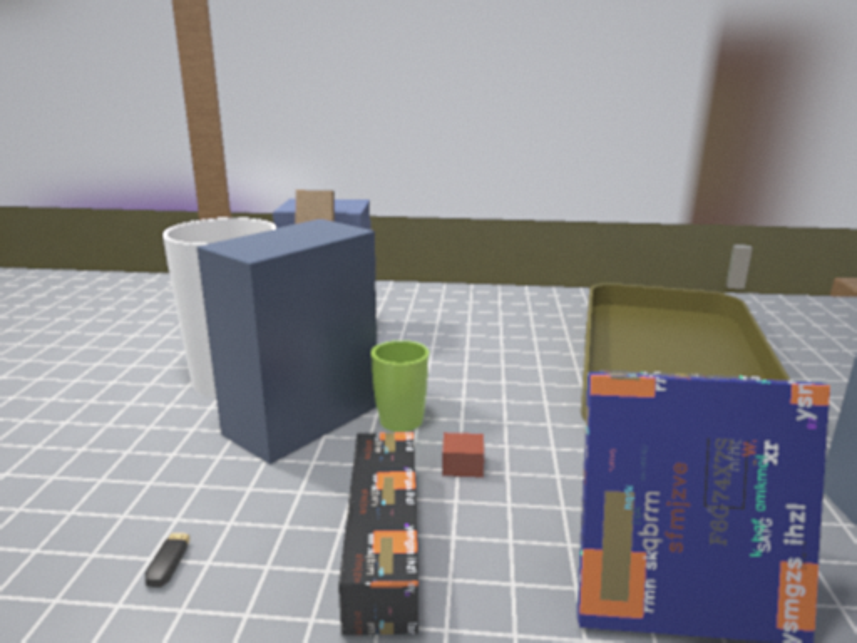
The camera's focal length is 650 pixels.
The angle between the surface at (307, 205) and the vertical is 19°.
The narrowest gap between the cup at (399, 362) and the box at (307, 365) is 0.008 meters.
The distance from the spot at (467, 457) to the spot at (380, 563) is 0.163 meters.
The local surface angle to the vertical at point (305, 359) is 0°.
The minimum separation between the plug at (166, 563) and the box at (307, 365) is 0.105 meters.
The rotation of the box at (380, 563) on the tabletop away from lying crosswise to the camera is 88°.
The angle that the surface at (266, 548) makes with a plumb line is 90°.
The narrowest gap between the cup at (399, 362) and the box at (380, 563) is 0.063 meters.
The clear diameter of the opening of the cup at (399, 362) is 0.049 meters.
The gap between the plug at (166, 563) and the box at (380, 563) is 0.117 meters.
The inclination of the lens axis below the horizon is 22°.
